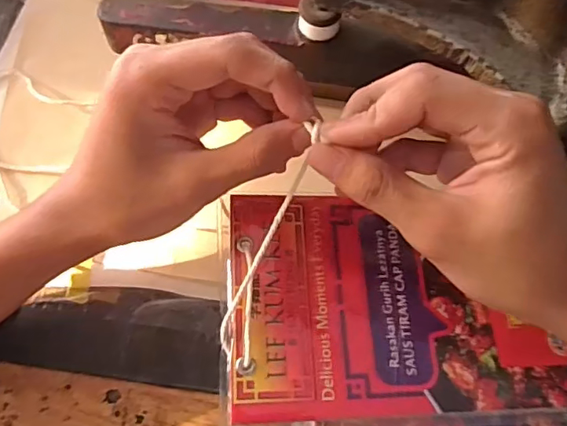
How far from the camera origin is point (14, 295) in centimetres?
25.0

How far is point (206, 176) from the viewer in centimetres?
21.6

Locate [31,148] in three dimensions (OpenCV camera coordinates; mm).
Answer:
(-160, -41, 332)

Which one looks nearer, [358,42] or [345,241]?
[345,241]

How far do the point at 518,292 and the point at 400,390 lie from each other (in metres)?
0.07

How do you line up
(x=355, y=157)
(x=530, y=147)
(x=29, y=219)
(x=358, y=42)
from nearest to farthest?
(x=530, y=147) < (x=355, y=157) < (x=29, y=219) < (x=358, y=42)

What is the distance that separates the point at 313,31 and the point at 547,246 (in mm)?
168

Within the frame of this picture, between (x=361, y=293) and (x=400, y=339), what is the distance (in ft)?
0.09

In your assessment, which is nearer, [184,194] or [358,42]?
[184,194]

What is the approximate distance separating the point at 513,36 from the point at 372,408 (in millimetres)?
185

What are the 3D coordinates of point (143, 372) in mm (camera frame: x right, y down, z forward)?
(-76, 86, 282)

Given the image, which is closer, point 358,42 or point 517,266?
point 517,266

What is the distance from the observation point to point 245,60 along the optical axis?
20.2 cm

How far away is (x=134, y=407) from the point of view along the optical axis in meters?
0.28

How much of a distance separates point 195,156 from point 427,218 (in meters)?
0.10

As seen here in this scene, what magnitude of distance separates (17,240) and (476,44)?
230 millimetres

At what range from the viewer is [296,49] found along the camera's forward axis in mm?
291

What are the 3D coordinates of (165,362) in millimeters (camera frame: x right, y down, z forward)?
(-65, 82, 286)

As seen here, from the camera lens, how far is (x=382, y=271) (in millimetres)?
253

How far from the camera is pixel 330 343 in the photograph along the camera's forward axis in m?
0.24

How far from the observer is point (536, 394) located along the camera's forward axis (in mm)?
237

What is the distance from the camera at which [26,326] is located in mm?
280

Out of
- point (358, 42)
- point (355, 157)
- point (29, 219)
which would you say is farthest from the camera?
point (358, 42)
